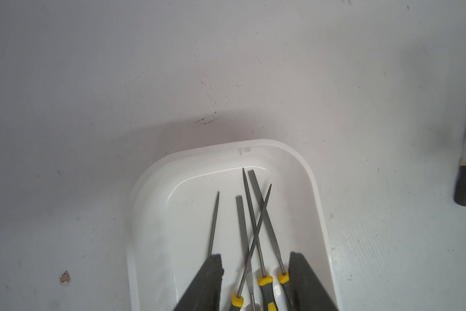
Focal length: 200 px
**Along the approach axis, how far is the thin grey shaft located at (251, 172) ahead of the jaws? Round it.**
15 cm.

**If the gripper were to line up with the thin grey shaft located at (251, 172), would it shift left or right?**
Right.

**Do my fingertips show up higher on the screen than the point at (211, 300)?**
Yes.

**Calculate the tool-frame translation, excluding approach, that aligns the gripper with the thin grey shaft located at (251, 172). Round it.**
2 cm right, then 6 cm down.

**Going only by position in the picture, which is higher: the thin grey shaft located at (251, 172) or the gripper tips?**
The thin grey shaft located at (251, 172).

